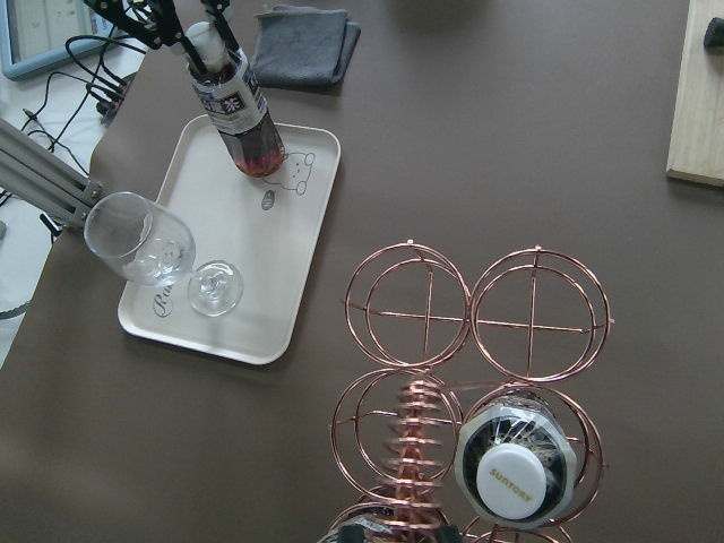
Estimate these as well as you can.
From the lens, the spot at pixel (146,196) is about 69.3 centimetres away.
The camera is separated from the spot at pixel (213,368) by 60.6 centimetres.
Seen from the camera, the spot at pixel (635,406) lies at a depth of 52.5 centimetres.
